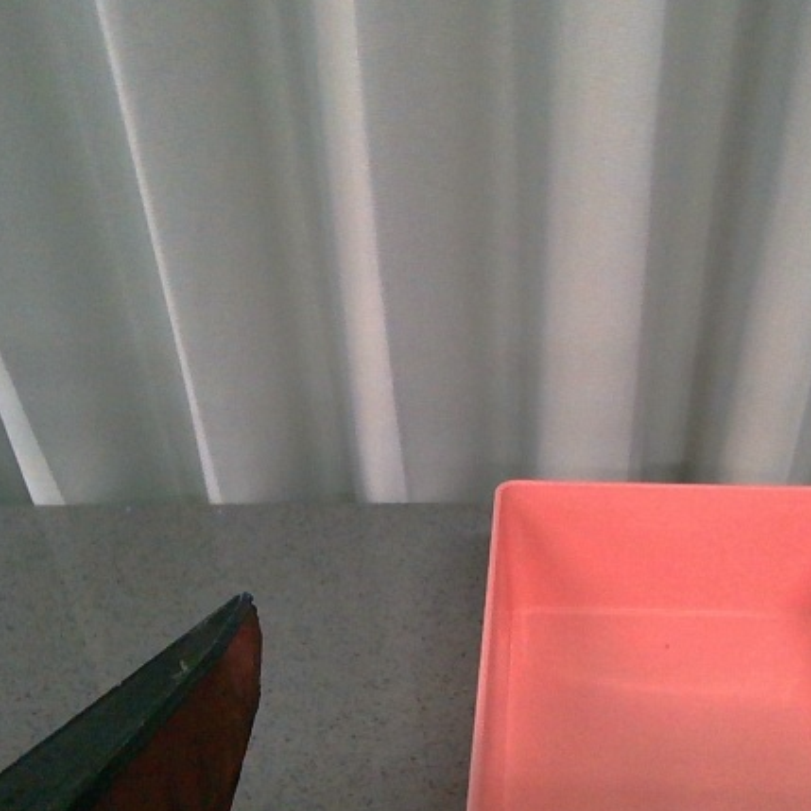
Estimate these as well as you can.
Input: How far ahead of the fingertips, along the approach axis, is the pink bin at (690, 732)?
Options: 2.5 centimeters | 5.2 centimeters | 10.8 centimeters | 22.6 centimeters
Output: 22.6 centimeters
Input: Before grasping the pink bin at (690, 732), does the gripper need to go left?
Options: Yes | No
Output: No
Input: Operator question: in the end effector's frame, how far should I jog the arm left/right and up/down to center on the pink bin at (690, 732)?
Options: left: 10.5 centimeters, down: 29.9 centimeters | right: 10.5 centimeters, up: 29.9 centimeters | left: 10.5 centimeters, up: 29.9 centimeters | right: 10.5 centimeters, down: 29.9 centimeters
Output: right: 10.5 centimeters, down: 29.9 centimeters
